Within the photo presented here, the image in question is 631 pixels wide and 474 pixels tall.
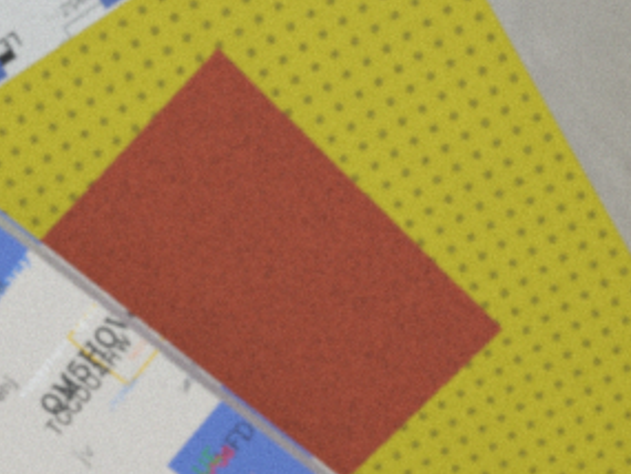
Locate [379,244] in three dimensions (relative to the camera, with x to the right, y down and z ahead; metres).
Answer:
(0.034, 0.004, 0.455)

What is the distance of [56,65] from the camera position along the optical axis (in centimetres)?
43.1

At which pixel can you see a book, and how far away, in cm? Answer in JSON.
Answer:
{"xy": [47, 437], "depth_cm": 42.1}

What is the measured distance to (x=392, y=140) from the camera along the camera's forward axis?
0.450 metres

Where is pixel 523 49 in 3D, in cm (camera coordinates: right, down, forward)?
(24.2, -21.9, 103.3)

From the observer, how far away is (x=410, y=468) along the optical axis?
47.0cm

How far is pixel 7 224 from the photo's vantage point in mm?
427

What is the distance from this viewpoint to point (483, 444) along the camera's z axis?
0.472m

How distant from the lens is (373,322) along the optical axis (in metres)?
0.459

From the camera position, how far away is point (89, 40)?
431 millimetres

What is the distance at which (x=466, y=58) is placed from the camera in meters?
0.449
